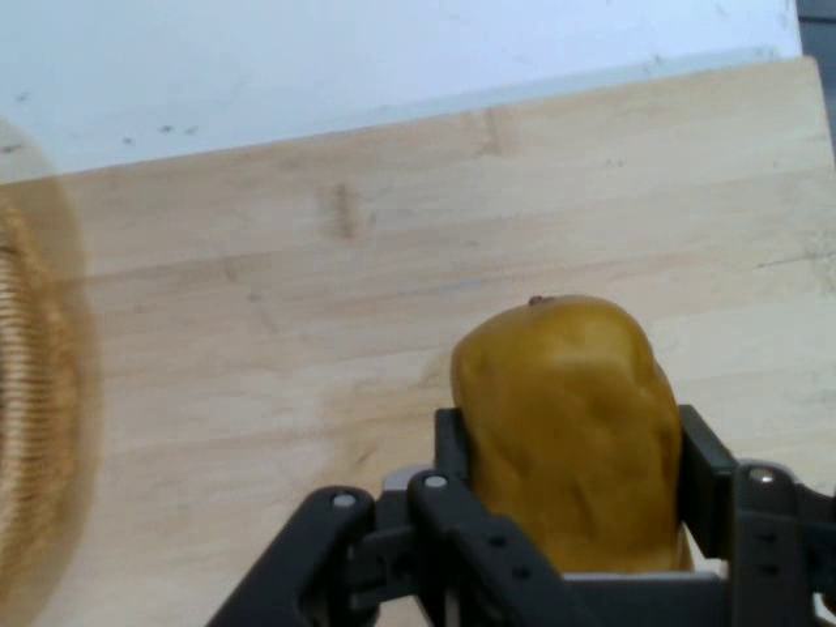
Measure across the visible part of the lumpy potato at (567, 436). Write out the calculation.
Physical span ~ 4.4 cm
Opposite edges: (470, 444), (681, 428)
Apparent span = sqrt((681 - 470)**2 + (444 - 428)**2) = 212 px
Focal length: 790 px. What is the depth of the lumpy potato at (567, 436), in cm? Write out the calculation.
Distance from the camera = focal length * physical span / apparent span = 790 * 4.4 / 212 = 16.4 cm
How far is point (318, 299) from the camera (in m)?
0.317
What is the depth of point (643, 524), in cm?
15.9
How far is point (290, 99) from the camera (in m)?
0.343
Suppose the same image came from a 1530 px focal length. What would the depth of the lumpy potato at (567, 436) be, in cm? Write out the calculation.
Distance from the camera = focal length * physical span / apparent span = 1530 * 4.4 / 212 = 31.8 cm
